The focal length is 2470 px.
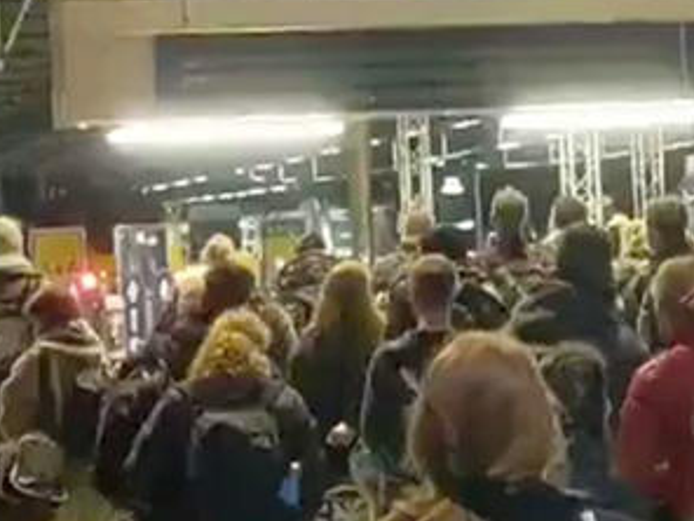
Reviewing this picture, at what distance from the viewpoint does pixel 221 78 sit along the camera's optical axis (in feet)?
22.5

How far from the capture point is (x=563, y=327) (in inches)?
296

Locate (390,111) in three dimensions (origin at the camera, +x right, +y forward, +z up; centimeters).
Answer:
(12, 709, 42)

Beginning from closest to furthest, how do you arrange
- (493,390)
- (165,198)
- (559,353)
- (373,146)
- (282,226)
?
(493,390)
(559,353)
(373,146)
(282,226)
(165,198)

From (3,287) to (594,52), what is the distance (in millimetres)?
3917

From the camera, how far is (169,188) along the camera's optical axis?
3339 cm

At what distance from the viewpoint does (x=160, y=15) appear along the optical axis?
263 inches

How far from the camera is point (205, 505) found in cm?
671

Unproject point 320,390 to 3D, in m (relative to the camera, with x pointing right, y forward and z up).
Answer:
(-0.09, 8.54, -0.44)

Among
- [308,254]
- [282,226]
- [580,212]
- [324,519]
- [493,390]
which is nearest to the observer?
[493,390]

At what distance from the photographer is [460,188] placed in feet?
62.8

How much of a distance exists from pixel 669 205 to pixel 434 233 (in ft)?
3.62

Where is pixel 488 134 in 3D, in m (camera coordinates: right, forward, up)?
(0.93, 16.26, 0.82)

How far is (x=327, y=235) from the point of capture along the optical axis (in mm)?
20417

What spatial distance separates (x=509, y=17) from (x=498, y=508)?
11.5 feet

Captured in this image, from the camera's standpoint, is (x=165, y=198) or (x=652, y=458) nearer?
(x=652, y=458)

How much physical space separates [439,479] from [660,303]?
2866 millimetres

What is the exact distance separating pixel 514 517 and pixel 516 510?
11 millimetres

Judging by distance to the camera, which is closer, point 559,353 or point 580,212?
point 559,353

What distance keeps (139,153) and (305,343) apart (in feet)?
64.3

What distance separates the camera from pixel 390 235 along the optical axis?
671 inches

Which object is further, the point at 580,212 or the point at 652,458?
the point at 580,212

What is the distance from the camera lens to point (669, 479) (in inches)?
246
